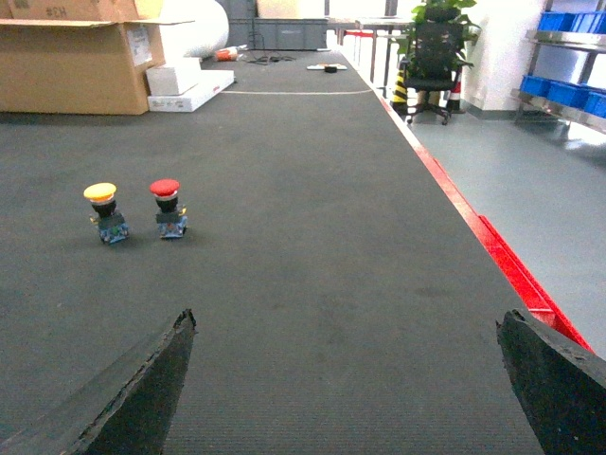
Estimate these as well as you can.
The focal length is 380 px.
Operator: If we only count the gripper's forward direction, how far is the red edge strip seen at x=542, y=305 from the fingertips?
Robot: 26.5 cm
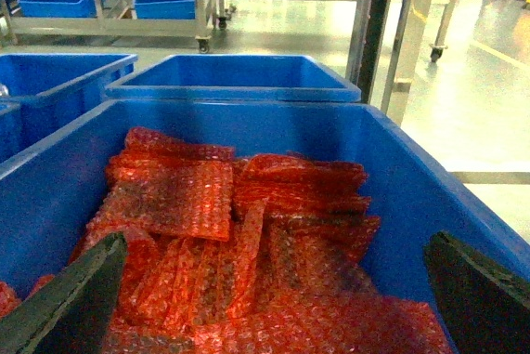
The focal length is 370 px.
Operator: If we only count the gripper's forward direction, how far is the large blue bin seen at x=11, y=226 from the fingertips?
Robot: 14.0 cm
